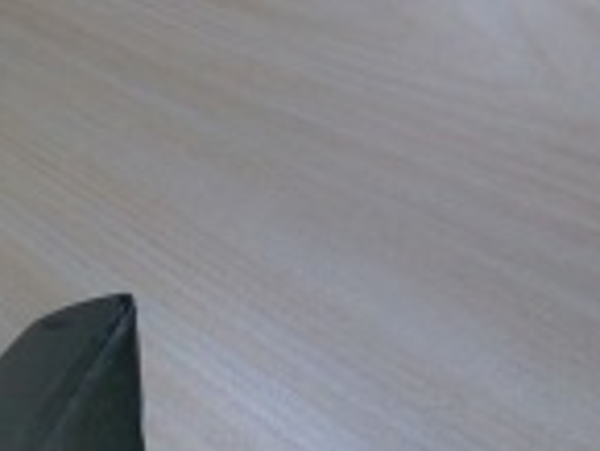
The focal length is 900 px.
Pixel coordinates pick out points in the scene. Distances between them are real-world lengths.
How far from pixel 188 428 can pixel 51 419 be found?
8.5 centimetres

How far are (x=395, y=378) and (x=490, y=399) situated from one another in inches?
0.66

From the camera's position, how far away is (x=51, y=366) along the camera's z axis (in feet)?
0.275

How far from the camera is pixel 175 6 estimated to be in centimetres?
23.8

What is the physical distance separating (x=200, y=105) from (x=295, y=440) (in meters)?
0.090

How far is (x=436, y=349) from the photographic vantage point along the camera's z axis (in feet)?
0.515

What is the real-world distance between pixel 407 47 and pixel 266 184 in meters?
0.048

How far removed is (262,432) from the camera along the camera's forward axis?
0.505ft

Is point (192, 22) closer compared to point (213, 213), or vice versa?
point (213, 213)

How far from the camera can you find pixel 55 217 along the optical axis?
7.83 inches

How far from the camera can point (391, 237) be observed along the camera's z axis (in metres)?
0.175

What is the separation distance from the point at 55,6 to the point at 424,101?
0.364 ft

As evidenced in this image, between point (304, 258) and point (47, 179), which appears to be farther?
point (47, 179)

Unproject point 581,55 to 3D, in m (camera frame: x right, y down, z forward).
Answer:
(0.061, -0.036, 0.195)

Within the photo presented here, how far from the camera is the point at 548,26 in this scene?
0.203m

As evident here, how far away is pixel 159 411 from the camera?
16.1 cm

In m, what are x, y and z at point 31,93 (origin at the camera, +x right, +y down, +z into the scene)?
(-0.066, -0.032, 0.228)

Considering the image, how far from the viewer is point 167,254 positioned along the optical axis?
18.5 cm

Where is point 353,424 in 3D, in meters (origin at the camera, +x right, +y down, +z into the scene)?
(0.009, 0.034, 0.151)

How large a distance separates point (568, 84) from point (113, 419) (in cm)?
13.5
